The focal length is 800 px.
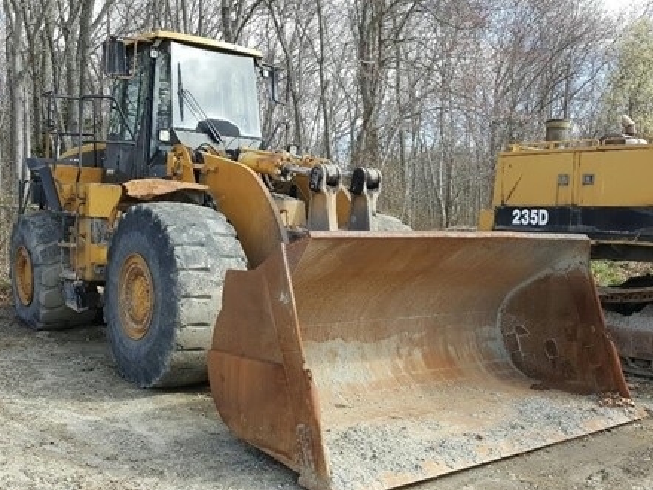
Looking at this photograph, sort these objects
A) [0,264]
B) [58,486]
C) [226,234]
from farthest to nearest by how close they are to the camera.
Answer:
[0,264], [226,234], [58,486]

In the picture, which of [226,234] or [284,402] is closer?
[284,402]

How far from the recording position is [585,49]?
25749 mm

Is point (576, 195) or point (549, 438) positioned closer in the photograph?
point (549, 438)

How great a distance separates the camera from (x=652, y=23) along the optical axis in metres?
27.7

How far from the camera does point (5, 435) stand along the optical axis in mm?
4577

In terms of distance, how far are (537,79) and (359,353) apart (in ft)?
69.1

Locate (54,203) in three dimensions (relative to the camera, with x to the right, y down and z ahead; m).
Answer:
(-2.69, -0.41, 7.78)

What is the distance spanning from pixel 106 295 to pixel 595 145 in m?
5.02

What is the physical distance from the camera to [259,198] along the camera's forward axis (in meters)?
5.64

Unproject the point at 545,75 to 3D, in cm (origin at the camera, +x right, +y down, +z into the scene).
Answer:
(657, -510, 2427)

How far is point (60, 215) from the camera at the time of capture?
25.5 feet

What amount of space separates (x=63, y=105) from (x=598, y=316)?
1533cm

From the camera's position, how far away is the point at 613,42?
27.4m

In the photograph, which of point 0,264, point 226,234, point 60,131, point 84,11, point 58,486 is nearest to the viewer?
point 58,486

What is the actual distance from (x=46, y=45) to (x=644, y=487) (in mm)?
18001

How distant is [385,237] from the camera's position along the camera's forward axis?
440cm

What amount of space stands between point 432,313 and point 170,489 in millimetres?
2299

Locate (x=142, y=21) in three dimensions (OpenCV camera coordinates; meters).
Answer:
(-6.07, -7.34, 26.02)

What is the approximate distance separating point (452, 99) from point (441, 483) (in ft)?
60.1

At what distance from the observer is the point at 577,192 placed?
804 cm

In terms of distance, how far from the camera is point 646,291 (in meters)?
7.09

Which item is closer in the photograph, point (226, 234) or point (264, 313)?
point (264, 313)
